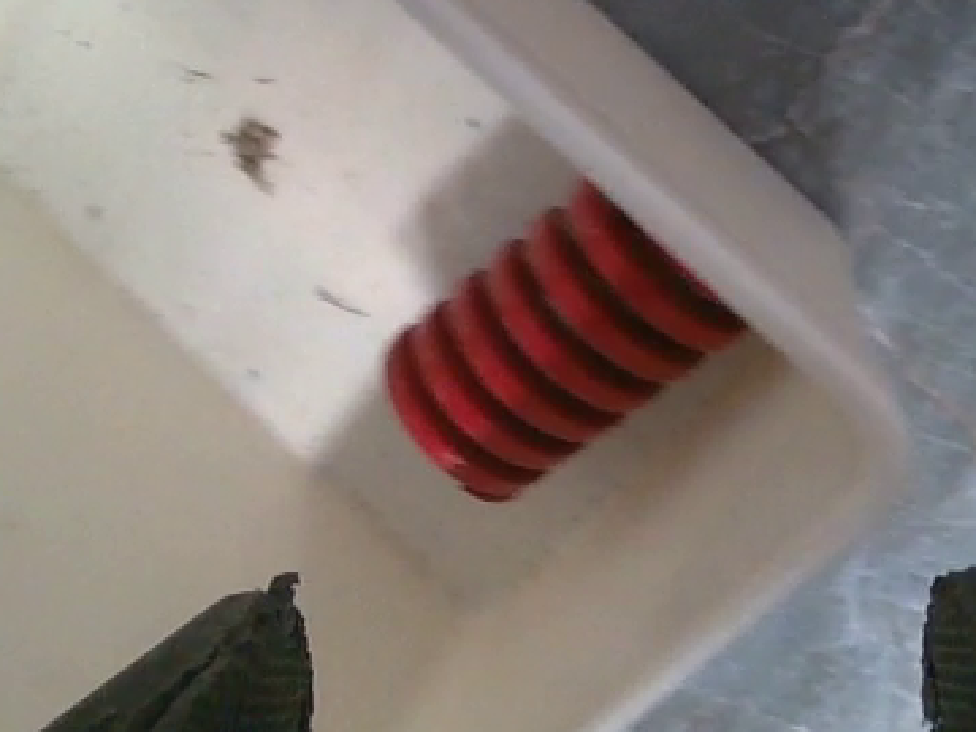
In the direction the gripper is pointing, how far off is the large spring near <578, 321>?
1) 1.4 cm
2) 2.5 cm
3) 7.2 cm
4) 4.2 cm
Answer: 4) 4.2 cm
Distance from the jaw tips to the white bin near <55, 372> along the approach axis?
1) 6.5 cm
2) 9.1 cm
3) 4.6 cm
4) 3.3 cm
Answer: 1) 6.5 cm
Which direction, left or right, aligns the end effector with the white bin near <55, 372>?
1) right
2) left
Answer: 2) left
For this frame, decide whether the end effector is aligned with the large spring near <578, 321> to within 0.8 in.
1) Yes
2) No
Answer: 1) Yes
